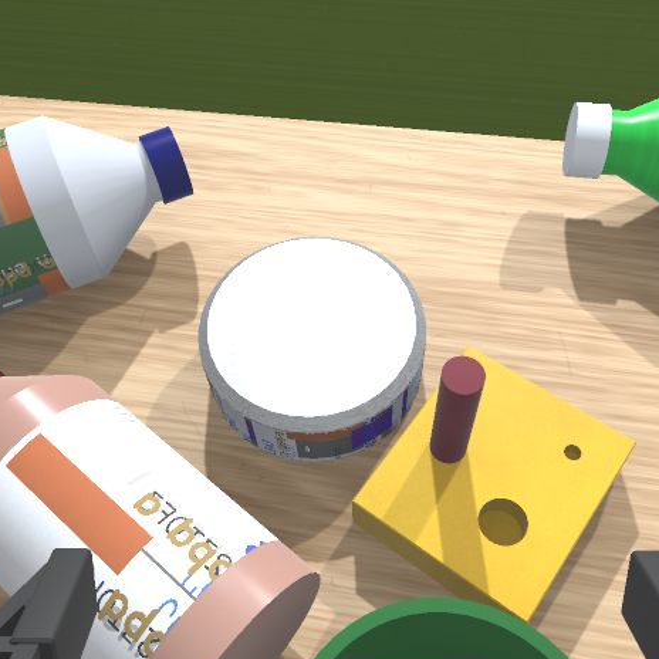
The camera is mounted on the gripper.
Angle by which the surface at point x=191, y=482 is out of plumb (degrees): 35 degrees
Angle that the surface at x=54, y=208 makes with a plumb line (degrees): 44 degrees
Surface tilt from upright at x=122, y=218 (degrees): 8 degrees
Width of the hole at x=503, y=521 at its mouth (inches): 0.6 inches
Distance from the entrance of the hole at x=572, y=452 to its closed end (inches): 0.2 inches
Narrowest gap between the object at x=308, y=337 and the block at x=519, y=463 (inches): 0.3 inches
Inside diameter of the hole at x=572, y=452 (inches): 0.2 inches
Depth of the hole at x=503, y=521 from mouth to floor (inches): 0.5 inches
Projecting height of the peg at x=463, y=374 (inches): 2.1 inches
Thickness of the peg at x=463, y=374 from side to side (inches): 0.5 inches
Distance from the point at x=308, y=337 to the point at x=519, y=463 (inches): 3.4 inches
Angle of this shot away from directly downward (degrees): 31 degrees
